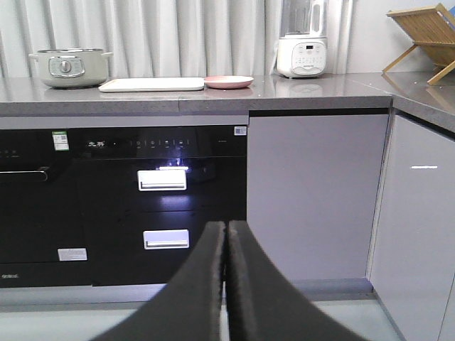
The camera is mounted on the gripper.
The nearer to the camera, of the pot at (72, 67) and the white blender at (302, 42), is the pot.
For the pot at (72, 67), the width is 13.7 cm.
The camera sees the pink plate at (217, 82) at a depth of 128.7 cm.
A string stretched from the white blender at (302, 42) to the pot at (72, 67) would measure 91.1 cm.
